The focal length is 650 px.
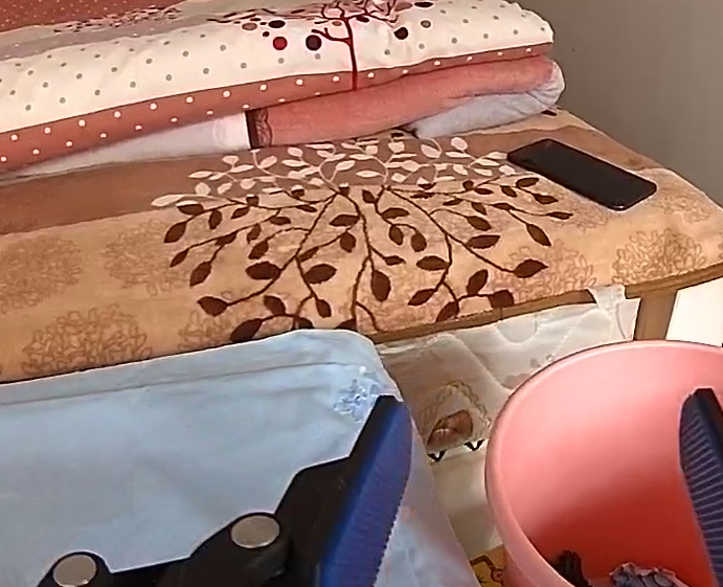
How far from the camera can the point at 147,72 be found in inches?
23.05

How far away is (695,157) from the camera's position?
152.7cm

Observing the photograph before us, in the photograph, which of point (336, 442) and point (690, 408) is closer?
point (690, 408)

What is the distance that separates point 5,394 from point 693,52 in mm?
1700

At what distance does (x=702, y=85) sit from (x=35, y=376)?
1.628 m

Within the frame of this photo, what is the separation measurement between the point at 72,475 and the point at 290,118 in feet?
1.463

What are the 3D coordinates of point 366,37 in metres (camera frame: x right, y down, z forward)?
(-0.004, -0.260, 0.628)

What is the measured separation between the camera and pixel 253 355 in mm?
410

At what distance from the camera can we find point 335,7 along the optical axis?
2.178 feet

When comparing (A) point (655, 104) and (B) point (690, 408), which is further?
(A) point (655, 104)

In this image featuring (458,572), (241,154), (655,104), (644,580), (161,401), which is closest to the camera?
(458,572)

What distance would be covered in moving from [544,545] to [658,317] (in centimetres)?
28.6

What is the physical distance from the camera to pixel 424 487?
0.338 metres

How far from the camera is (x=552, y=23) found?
207.4cm

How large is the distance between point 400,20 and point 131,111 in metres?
0.295

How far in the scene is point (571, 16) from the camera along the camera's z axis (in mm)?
1960

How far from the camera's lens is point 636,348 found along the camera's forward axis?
1.205ft

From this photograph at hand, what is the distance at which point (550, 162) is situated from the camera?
64.1cm

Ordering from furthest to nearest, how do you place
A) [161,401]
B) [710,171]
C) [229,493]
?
[710,171]
[161,401]
[229,493]

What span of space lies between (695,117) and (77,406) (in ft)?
5.380

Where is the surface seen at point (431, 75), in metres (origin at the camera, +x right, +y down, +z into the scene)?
(0.070, -0.237, 0.676)

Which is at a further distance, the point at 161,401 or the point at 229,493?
the point at 161,401

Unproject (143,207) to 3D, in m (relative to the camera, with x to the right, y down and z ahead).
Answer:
(-0.202, -0.073, 0.564)
